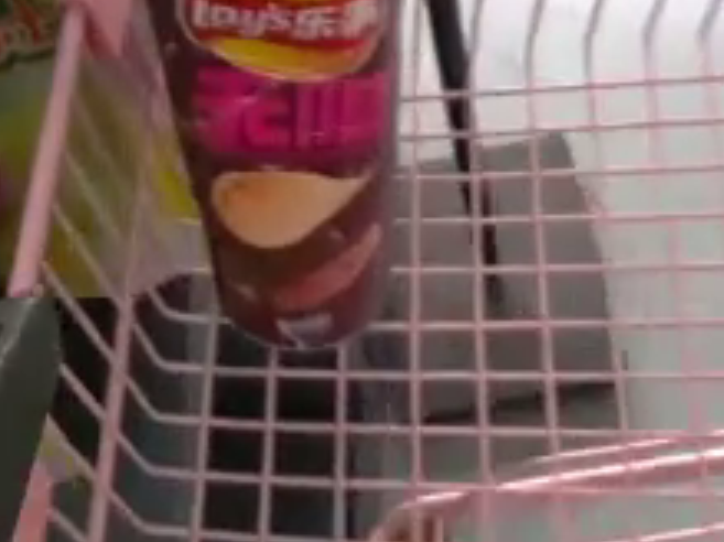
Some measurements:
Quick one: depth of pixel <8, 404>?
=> Approx. 108 mm
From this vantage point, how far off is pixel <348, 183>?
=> Approx. 340 mm
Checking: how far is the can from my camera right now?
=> Approx. 305 mm
